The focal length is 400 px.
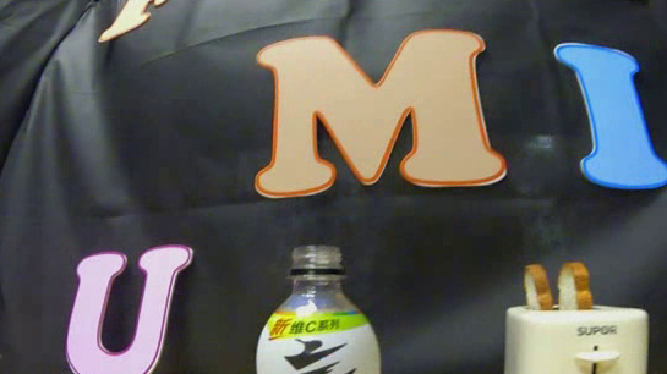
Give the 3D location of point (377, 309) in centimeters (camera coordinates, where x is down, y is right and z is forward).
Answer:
(22.2, 7.0, 59.8)

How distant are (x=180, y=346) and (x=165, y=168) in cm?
40.9

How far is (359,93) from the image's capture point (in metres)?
0.650

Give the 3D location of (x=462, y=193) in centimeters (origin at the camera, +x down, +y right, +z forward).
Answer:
(0.6, 20.0, 59.8)

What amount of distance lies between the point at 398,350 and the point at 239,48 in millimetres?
724

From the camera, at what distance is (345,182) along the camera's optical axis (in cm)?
63.2

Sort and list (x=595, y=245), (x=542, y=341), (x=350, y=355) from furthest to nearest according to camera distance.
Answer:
(x=595, y=245)
(x=542, y=341)
(x=350, y=355)

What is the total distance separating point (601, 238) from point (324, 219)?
1.505ft

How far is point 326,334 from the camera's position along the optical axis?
183mm

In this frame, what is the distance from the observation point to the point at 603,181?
550 mm

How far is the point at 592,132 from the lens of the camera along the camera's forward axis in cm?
57.5

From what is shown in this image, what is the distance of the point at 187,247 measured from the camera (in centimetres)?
72.5

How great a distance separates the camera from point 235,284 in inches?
26.57

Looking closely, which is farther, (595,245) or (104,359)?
(104,359)

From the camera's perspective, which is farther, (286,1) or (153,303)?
(286,1)

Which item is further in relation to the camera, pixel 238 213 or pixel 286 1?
pixel 286 1

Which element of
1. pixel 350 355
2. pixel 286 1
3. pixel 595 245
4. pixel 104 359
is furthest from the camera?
pixel 286 1

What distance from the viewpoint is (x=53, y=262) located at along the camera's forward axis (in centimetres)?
75.9

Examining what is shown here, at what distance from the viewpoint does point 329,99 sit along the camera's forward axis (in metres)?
0.654

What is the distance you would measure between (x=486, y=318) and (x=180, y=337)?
0.575 m

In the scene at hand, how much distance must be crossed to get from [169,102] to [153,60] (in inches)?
6.95

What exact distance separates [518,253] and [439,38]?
1.484 ft

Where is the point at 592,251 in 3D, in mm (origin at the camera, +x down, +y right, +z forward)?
(92, 415, 530)
